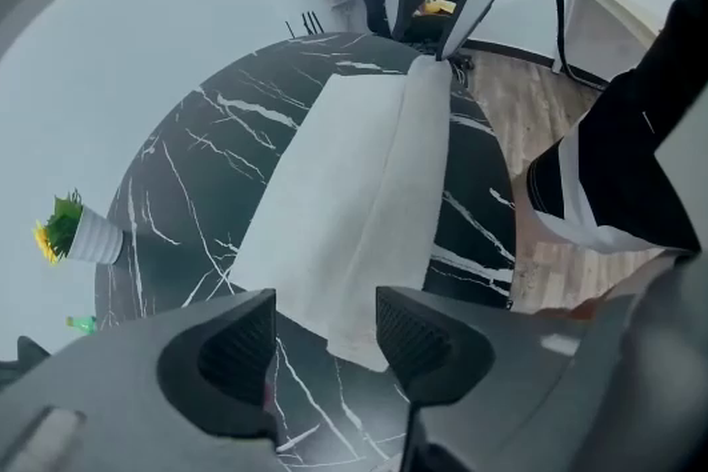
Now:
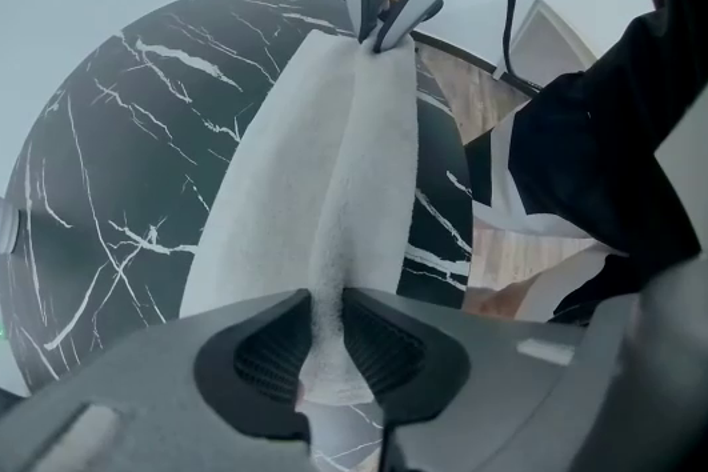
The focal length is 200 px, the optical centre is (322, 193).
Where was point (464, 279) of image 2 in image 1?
[507, 285]
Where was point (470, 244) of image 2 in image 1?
[514, 254]
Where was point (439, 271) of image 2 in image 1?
[483, 278]
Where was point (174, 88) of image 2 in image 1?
[259, 137]
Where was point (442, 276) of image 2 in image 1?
[485, 282]
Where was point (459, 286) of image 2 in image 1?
[502, 291]
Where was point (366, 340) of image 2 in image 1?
on the gripper
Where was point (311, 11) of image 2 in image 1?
[360, 56]
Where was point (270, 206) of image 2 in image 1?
[341, 226]
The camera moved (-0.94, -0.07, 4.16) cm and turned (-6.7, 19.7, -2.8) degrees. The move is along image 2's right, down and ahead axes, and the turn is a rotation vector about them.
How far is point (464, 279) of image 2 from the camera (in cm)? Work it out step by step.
Match in image 1: (507, 285)
Lens distortion: too large to triangulate
Depth ~ 11.4 cm
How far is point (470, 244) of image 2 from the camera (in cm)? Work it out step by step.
Match in image 1: (514, 254)
Lens distortion: too large to triangulate
Depth ~ 12.2 cm
